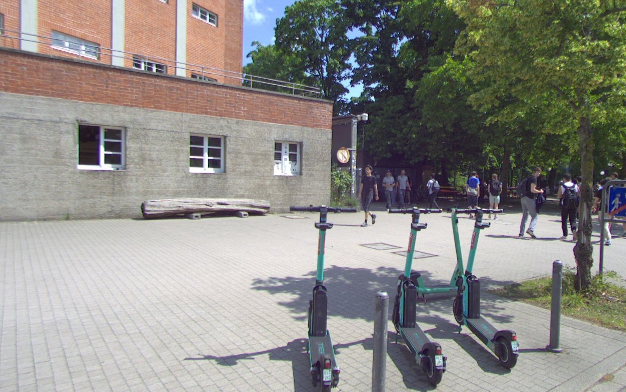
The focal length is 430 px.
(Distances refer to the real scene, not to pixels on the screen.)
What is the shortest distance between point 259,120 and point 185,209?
3.91m

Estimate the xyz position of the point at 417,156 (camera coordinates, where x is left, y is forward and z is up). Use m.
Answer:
(-6.15, 24.75, 2.24)

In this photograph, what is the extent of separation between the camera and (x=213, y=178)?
14.0 meters

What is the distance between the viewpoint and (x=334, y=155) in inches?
744

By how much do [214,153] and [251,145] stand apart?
2.70 metres

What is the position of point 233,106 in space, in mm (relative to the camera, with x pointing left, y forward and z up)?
(2592, 14274, 2842)

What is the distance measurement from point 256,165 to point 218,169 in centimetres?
127

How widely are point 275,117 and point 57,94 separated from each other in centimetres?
635

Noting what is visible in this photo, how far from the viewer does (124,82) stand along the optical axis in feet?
40.9

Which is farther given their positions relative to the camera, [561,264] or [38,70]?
[38,70]

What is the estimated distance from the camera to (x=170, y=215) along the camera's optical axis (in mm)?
13290

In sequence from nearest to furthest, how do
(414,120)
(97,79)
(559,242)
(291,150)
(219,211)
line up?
(559,242) < (97,79) < (219,211) < (291,150) < (414,120)

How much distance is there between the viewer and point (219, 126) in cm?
1405

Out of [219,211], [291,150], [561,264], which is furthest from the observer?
[291,150]

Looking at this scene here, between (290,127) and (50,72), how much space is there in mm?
7156

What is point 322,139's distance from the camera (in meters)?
16.3

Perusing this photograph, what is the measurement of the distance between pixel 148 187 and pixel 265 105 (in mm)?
4609

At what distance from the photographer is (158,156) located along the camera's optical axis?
13059 mm

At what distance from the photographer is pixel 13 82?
11100 mm

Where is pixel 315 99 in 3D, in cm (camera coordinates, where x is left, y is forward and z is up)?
(-11, 1603, 348)

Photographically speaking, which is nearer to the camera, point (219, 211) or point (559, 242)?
point (559, 242)

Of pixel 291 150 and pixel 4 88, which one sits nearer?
pixel 4 88

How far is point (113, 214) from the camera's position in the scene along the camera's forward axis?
40.9 feet
